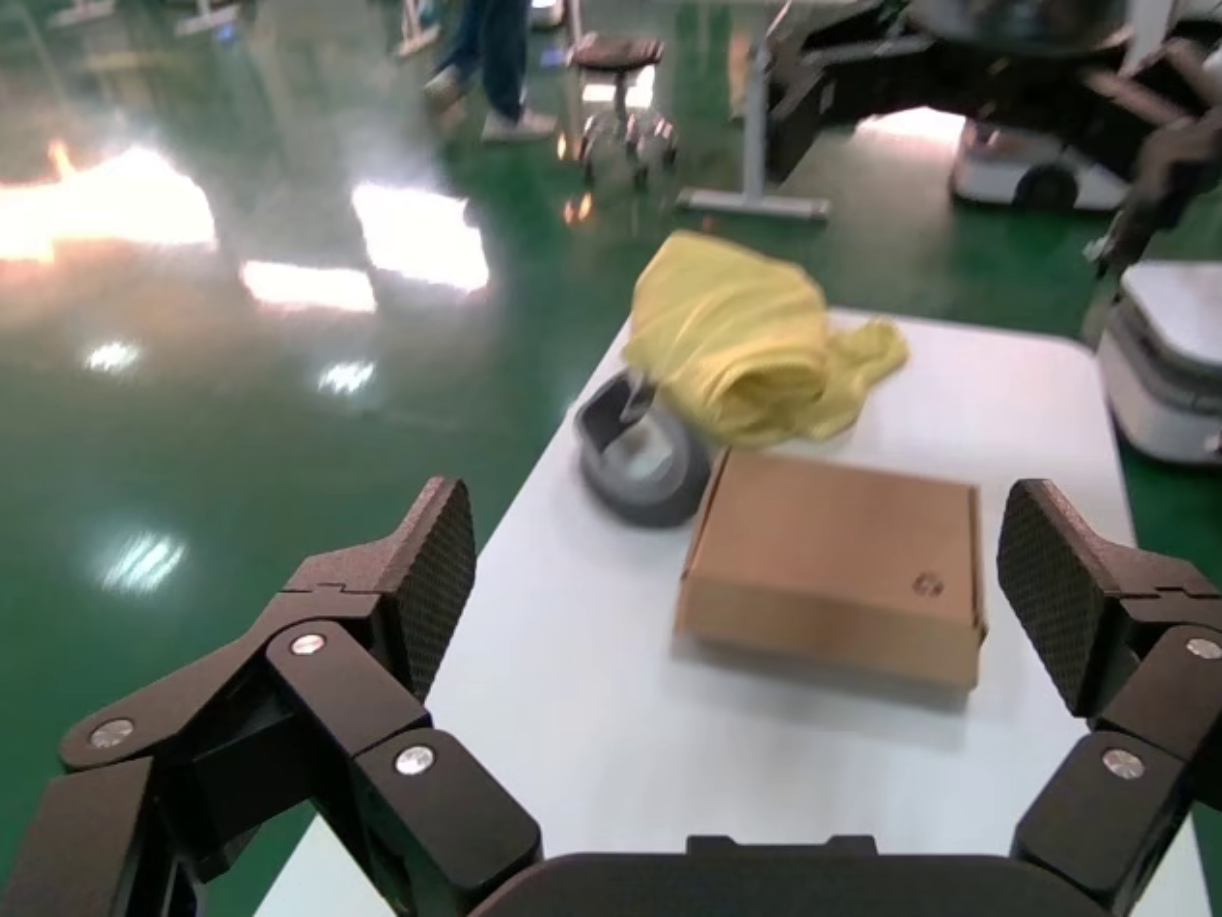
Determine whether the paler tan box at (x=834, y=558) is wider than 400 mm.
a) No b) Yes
a
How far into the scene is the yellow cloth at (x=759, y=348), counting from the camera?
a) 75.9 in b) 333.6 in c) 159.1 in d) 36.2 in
d
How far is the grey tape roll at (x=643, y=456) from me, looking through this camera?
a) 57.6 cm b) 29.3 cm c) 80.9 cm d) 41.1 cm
c
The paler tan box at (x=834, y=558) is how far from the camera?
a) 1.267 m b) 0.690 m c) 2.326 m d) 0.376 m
b
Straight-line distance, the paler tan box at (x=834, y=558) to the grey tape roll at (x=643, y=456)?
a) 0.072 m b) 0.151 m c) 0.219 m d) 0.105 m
c
